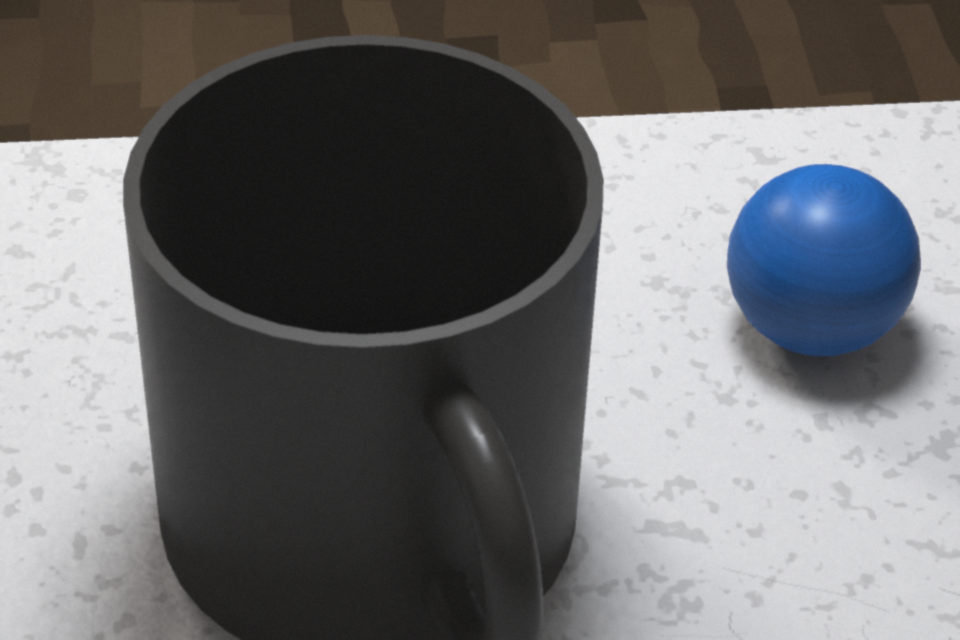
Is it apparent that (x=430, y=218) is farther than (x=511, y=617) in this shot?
Yes

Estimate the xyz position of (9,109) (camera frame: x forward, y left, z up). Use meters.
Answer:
(1.927, 0.414, 0.185)

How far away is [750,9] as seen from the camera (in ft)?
6.773

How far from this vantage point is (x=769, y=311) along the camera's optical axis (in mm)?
476

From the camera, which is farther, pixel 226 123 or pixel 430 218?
pixel 430 218

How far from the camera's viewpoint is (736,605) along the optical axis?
44.4 cm

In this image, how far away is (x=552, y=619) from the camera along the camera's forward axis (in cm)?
44.0

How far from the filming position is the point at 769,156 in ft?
1.797

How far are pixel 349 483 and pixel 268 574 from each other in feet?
0.112

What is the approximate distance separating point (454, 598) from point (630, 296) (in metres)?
0.122

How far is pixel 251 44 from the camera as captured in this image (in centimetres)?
200.5

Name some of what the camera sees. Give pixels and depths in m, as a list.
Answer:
- ball [823,260]: 0.467 m

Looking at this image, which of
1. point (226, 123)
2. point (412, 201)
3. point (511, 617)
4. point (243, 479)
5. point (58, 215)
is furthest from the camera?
point (58, 215)

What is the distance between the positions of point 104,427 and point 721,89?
1.546 metres

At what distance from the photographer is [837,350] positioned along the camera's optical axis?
481mm

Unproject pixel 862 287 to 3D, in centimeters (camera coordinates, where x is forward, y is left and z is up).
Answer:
(46.8, -8.2, 0.7)

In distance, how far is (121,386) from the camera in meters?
0.484

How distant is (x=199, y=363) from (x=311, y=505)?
3.4 centimetres
